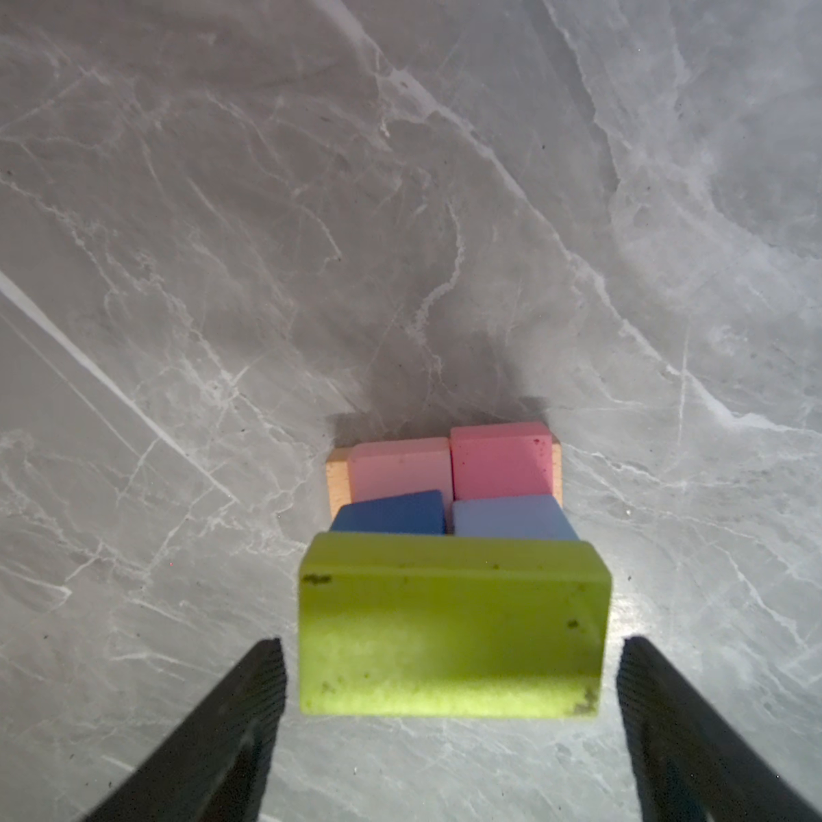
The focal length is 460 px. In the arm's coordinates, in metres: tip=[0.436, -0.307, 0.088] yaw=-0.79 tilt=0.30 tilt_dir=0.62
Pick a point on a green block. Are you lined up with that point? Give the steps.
Green block: pixel (444, 626)
Going straight down, the gripper lands at: (449, 670)
Error right in the image: about -0.001 m
Error up in the image: about 0.011 m
Image right, in the arm's axes = (cos(yaw), sin(yaw)) = (cos(-0.79), sin(-0.79)) = (0.704, -0.710)
Image up, in the arm's axes = (-sin(yaw), cos(yaw)) = (0.710, 0.704)
Move = error right * image right + error up * image up = -0.001 * (0.704, -0.710) + 0.011 * (0.710, 0.704) = (0.007, 0.008) m
New position = tip + move = (0.436, -0.307) + (0.007, 0.008) = (0.443, -0.299) m
Distance to move = sqrt(0.007^2 + 0.008^2) = 0.011 m
Lined up (within 0.02 m)? 0.011 < 0.02, so yes
